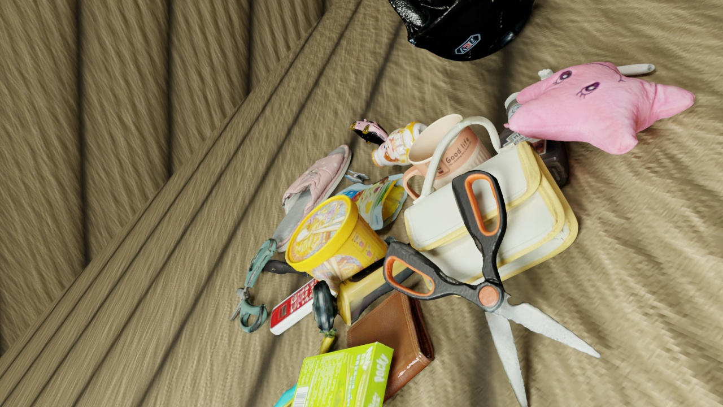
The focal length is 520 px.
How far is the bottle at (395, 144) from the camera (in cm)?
87.3
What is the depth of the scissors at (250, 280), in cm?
91.2
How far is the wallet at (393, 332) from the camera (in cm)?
58.7
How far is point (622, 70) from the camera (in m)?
0.68
